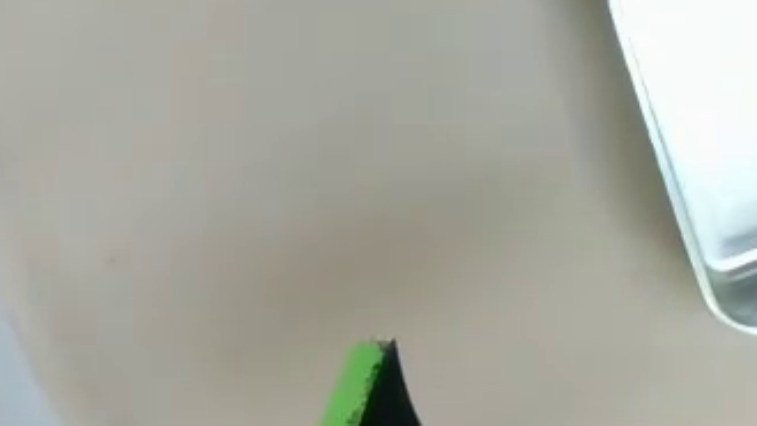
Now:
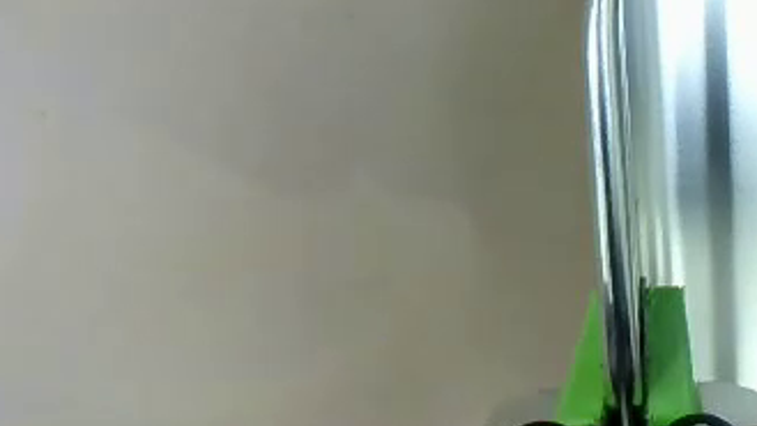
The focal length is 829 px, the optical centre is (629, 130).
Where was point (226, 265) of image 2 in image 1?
[412, 189]
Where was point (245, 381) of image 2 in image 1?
[427, 252]
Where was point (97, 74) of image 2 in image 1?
[334, 109]
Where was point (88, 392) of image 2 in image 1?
[335, 292]
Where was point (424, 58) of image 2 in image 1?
[490, 66]
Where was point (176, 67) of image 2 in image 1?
[376, 96]
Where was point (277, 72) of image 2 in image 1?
[425, 87]
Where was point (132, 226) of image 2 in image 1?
[360, 182]
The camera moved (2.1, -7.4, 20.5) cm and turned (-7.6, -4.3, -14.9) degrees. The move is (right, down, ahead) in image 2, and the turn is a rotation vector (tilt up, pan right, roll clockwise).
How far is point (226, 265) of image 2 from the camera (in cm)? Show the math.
In image 1: (412, 189)
Lens distortion: too large to triangulate
Depth ≈ 16.7 cm
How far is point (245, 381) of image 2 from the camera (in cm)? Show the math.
In image 1: (427, 252)
Lens distortion: too large to triangulate
Depth ≈ 17.6 cm
